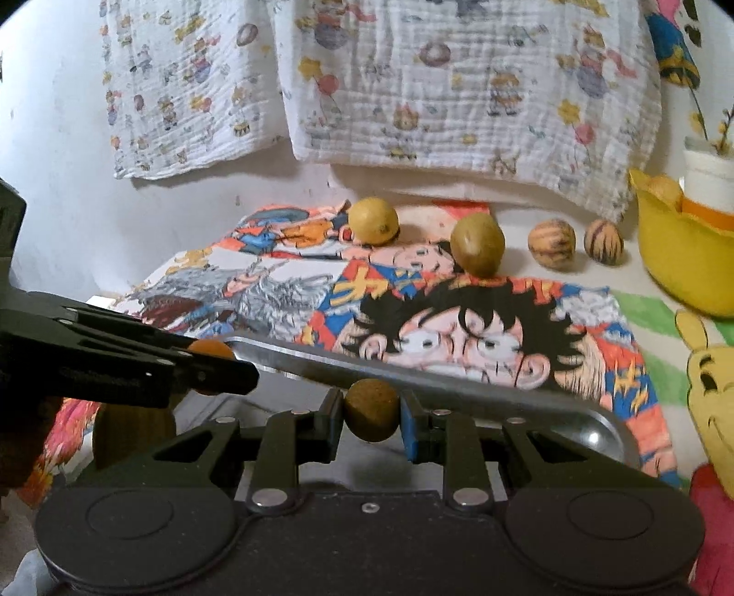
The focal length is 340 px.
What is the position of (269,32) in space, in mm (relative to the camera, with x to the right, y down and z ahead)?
(-142, -394, 339)

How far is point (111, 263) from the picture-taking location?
0.834 meters

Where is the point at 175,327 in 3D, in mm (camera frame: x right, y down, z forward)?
(-182, 11, 281)

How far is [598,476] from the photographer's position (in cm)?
5.5

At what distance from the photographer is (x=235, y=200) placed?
55.0 centimetres

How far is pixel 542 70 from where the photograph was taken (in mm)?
271

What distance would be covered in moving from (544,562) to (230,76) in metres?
0.572

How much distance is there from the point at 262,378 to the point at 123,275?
92.3 cm

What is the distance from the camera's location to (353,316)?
11.18 inches

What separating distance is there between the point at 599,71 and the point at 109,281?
131.4cm

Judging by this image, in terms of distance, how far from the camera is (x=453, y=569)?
39 millimetres

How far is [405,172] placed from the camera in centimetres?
41.0

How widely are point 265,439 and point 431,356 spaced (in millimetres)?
171

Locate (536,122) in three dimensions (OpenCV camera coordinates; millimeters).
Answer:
(186, -220, 311)

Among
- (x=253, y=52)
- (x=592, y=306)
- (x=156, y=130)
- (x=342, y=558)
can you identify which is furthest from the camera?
(x=156, y=130)

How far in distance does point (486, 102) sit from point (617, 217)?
21.4 cm

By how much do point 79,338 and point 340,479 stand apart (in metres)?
0.140

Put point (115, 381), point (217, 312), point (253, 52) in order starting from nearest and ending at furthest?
point (115, 381) → point (217, 312) → point (253, 52)

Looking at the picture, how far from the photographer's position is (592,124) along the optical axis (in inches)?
11.06

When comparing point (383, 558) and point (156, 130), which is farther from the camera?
point (156, 130)

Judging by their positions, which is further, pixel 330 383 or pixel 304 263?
pixel 304 263

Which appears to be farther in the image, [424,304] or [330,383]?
[424,304]

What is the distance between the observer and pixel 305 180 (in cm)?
48.9
